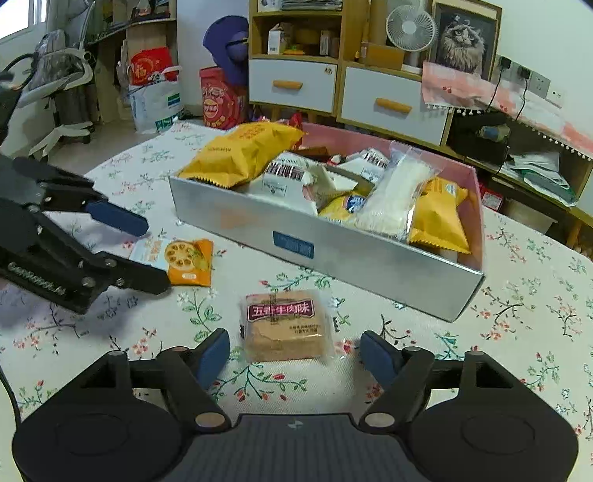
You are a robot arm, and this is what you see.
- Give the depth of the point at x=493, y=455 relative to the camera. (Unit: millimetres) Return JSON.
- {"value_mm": 33}
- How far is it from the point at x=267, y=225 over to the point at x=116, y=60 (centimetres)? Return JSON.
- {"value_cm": 189.1}
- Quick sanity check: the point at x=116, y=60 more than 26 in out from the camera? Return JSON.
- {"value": true}
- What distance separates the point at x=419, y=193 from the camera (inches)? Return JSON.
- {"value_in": 7.8}
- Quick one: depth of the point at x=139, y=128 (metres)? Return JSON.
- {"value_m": 1.444}
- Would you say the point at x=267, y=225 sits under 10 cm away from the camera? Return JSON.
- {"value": false}
